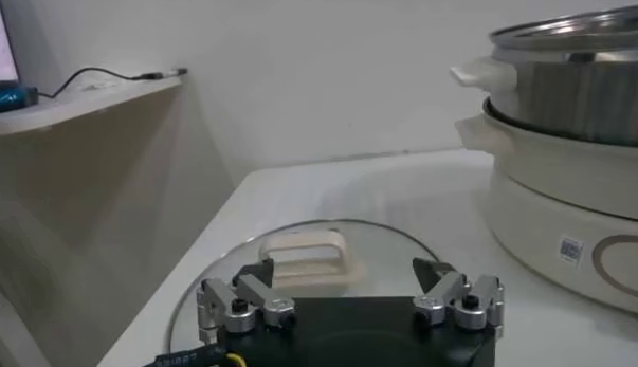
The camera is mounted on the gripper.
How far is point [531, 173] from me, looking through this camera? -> 299mm
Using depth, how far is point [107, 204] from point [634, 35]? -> 952mm
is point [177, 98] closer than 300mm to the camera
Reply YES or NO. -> NO
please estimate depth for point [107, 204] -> 837mm
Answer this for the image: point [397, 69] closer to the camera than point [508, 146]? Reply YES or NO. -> NO
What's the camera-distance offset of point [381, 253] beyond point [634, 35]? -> 201mm
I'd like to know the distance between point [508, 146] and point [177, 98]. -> 627mm
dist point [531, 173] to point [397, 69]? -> 393mm
